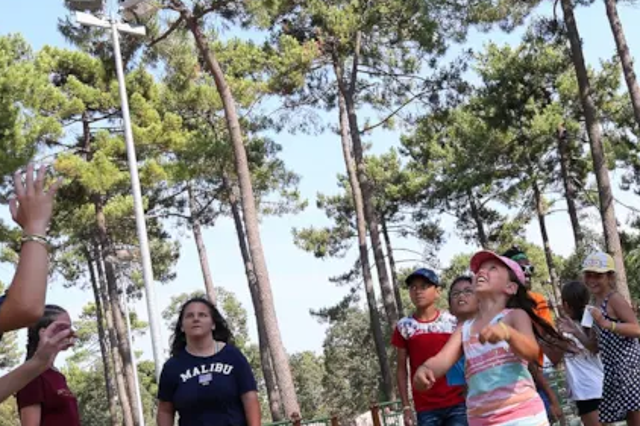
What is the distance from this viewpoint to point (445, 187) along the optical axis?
1595 inches

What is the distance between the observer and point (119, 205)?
35450 millimetres

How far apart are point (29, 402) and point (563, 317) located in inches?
138

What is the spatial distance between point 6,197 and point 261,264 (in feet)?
76.0

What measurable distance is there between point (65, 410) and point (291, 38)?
91.6 ft

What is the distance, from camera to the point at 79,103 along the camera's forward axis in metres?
34.3

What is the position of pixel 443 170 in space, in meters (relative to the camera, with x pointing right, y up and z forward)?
(5.00, 1.72, 40.33)

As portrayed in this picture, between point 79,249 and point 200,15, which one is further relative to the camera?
point 79,249

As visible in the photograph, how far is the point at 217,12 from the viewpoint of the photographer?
26786 millimetres

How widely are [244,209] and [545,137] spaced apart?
15841 millimetres

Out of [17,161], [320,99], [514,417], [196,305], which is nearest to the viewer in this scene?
[514,417]

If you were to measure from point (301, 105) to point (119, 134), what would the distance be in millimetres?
6551

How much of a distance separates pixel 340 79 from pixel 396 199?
996 centimetres

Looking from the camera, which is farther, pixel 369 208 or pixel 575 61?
pixel 369 208

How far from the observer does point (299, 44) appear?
33.2 meters

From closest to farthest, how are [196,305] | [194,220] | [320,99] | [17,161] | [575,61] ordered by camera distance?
[196,305] → [575,61] → [17,161] → [320,99] → [194,220]

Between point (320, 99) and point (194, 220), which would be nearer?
point (320, 99)

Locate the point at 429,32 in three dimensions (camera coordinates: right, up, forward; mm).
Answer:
(2887, 4739, 26050)

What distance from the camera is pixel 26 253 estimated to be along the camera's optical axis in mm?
2542

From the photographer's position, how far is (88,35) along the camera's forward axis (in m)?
35.7

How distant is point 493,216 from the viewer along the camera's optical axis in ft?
139

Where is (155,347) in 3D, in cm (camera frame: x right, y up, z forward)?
(-386, -317, 2458)

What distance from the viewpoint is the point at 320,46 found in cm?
3313
